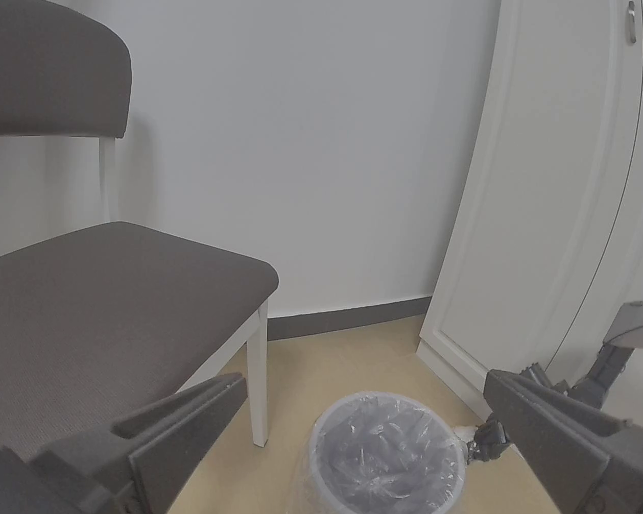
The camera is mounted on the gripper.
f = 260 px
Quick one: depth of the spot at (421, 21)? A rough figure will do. 0.58 m
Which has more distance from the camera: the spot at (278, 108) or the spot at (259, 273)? the spot at (278, 108)
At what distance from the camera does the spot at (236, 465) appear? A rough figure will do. 0.47 m
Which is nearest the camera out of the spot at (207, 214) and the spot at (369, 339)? the spot at (207, 214)
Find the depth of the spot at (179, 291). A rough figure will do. 0.28 m
